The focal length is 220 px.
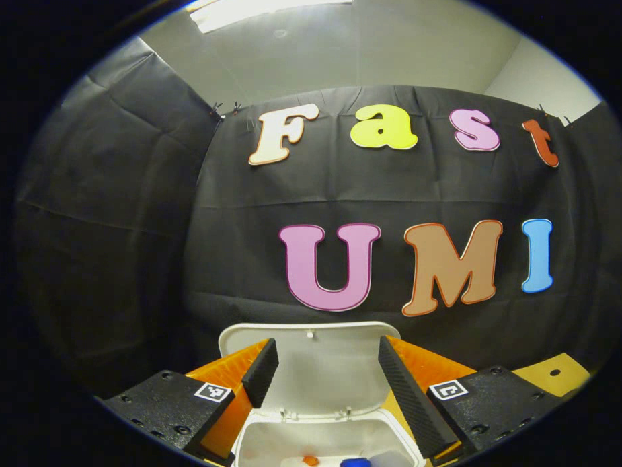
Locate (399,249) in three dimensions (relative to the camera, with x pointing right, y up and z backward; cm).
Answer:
(24.4, -5.0, -55.4)

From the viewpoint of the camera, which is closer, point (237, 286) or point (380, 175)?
point (380, 175)

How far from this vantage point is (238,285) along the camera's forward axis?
69.9cm

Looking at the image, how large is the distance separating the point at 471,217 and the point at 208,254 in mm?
890

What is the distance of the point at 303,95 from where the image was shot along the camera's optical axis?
743mm

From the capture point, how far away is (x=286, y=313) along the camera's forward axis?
0.647 m

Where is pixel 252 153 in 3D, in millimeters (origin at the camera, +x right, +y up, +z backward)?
(-229, 345, -744)

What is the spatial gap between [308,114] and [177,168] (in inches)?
21.47

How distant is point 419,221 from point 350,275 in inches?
10.52

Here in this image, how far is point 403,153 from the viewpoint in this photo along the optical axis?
1.919 feet

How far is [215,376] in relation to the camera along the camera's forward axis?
0.268ft

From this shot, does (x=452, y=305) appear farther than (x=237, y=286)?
No

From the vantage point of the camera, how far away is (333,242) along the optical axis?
61.5cm

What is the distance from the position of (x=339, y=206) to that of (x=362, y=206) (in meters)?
0.066

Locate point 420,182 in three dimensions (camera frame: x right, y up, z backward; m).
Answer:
(0.324, 0.177, -0.558)

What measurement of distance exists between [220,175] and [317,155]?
39.8 centimetres

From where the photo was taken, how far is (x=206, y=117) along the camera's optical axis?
28.68 inches

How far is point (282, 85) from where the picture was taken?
152.9 cm

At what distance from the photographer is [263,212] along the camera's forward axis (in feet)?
2.279

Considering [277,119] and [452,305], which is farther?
[277,119]
